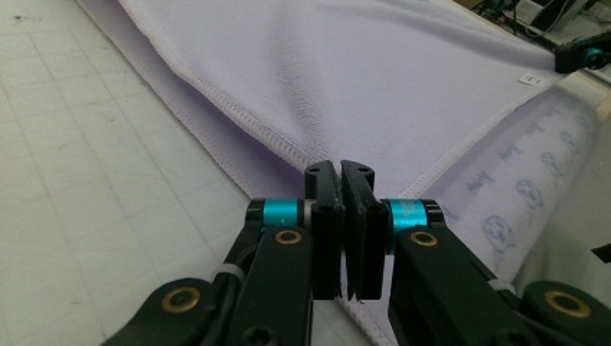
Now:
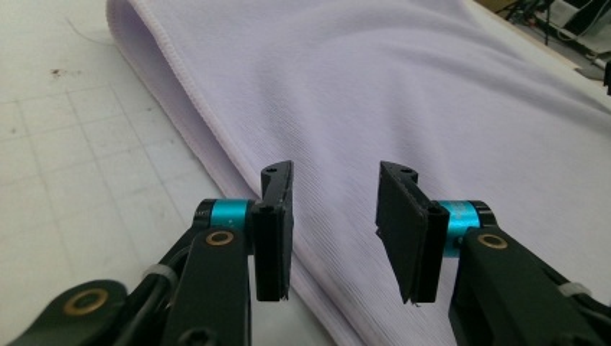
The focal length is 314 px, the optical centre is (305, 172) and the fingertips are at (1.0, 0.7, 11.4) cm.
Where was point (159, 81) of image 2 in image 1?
[115, 26]
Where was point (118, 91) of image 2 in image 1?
[77, 34]
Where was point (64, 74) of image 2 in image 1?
[25, 19]
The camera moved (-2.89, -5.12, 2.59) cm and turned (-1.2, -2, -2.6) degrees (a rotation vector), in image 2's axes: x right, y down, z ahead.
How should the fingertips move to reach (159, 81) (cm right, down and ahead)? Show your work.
Match in image 1: (115, 26)
Lens distortion: small
Without the rotation = (115, 26) rotated by (1.2, 2, 2.6) degrees = (135, 13)
Disparity in y = 13 - 81 = -68 px
Pixels from centre = 13 - 172 = -159 px
Depth = (focal length * move down - pixels from centre * move ahead) / disparity = (314 * (-5.12) - (-159) * 2.59) / (-68) = (-1607.68 - (-411.81)) / (-68) = -1195.87 / (-68) = 17.6 cm
Right of the camera: about -8.3 cm
Down from the camera: about -5.2 cm
From the fingertips = (right, down, depth) - fingertips = (-8.3, -5.2, 17.6) - (1.0, 0.7, 11.4) = (-9.3, -5.9, 6.2) cm
Between the fingers? no
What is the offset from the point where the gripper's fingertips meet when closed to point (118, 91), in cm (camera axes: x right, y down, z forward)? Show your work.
Match in image 1: (77, 34)
Lens distortion: small
Without the rotation = (77, 34) rotated by (1.2, 2, 2.6) degrees = (98, 20)
Disparity in y = 20 - 91 = -71 px
Pixels from centre = 20 - 172 = -152 px
Depth = (focal length * move down - pixels from centre * move ahead) / disparity = (314 * (-5.12) - (-152) * 2.59) / (-71) = (-1607.68 - (-393.68)) / (-71) = -1214 / (-71) = 17.1 cm
Right of the camera = (x - centre x) * depth / focal length = (118 - 305) * 17.1 / 314 = -10.2 cm
Down from the camera = (y - centre y) * depth / focal length = (91 - 172) * 17.1 / 314 = -4.4 cm
From the fingertips = (right, down, depth) - fingertips = (-10.2, -4.4, 17.1) - (1.0, 0.7, 11.4) = (-11.2, -5.1, 5.7) cm
Between the fingers? no
